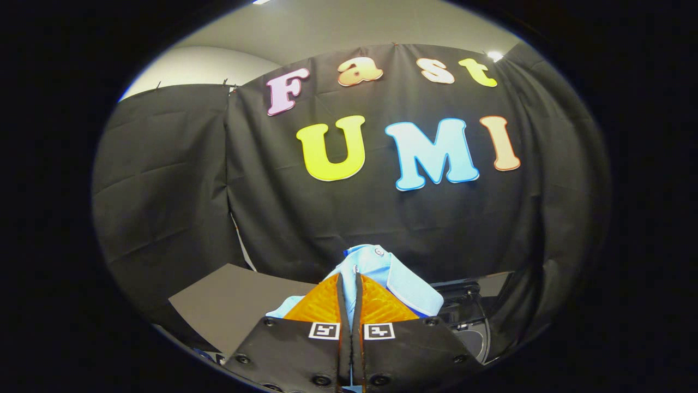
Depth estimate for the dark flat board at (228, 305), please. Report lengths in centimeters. 26.0 cm
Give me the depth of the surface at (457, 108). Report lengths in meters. 0.571 m
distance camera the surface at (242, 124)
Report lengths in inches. 30.4 in
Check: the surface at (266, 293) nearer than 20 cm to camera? nope
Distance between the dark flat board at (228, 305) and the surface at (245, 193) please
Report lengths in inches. 27.3 in
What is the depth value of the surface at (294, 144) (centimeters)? 79.9 cm
